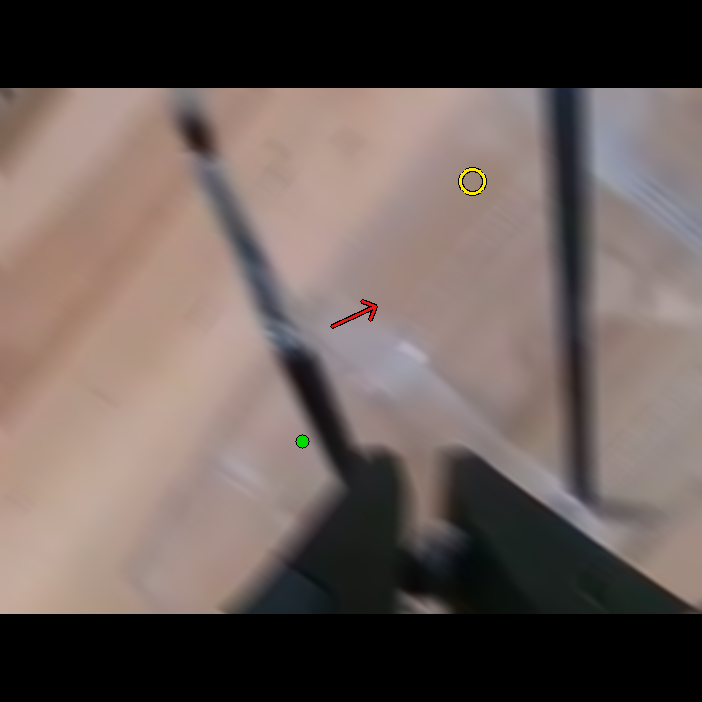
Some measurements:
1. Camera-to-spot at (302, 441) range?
9.3 in
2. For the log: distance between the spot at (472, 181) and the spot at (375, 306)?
1.6 in
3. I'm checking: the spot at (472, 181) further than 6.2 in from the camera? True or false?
true
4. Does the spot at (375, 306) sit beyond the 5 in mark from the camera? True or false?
true
